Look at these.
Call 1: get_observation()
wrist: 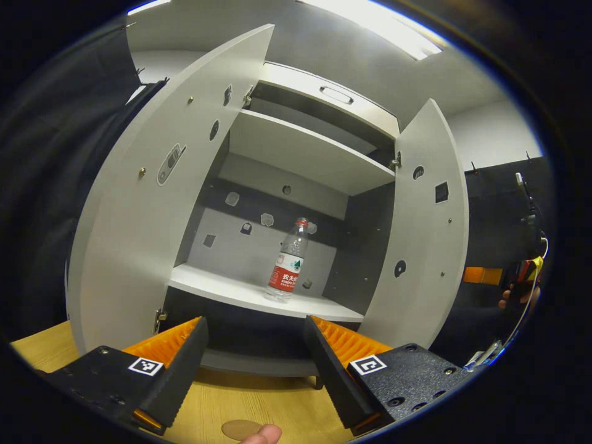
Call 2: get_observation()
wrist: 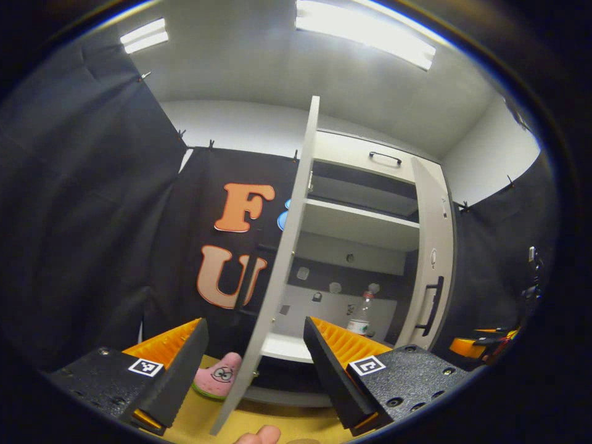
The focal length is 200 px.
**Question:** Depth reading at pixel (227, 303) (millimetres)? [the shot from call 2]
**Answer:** Depth: 782 mm.

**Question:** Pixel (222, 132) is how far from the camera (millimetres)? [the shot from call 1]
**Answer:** Its depth is about 322 mm.

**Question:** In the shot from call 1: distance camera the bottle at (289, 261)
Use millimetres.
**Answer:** That's 435 mm.

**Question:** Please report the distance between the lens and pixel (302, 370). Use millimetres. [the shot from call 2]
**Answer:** Close to 541 mm.

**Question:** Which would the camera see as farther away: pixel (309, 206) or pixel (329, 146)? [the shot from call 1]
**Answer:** The farther one is pixel (309, 206).

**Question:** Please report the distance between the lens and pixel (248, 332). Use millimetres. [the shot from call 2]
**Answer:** The depth is 753 mm.

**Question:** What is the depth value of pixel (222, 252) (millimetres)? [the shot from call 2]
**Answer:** 856 mm from the camera.

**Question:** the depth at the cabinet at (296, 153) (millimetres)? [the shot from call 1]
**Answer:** I'd estimate 549 mm.

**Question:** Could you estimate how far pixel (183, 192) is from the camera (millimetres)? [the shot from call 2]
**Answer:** Close to 930 mm.

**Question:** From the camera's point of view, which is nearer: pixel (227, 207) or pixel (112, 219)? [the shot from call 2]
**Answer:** Pixel (112, 219) is closer to the camera.

